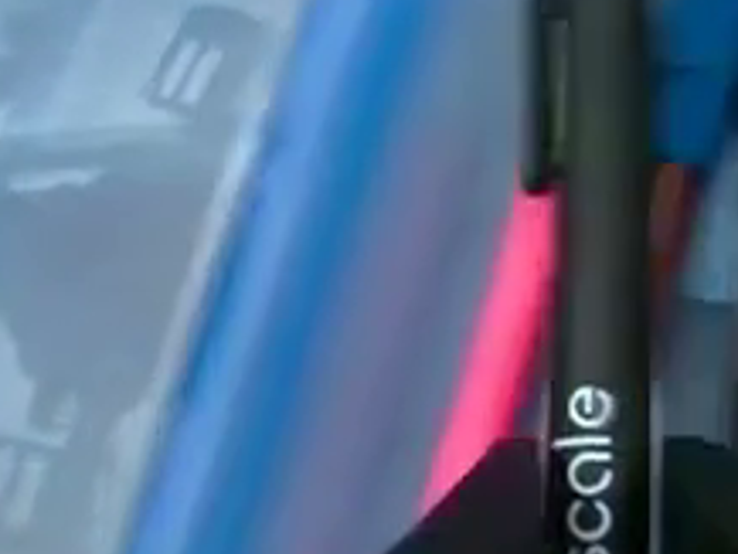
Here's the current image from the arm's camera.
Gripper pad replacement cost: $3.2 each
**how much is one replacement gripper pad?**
$3.2

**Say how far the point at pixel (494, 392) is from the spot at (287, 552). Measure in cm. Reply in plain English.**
Straight line: 3.5 centimeters.

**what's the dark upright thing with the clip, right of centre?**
a pen

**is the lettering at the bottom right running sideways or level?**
sideways, reading upward

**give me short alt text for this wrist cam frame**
Close-up of stationery with blurry colored strips

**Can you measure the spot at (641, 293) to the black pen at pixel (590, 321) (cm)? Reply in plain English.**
Somewhere around 0.5 centimeters.

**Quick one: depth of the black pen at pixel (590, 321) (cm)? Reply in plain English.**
The camera is 9.2 centimeters from the black pen at pixel (590, 321).

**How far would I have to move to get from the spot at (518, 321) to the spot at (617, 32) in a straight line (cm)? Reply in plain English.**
About 3.4 centimeters, straight-line.

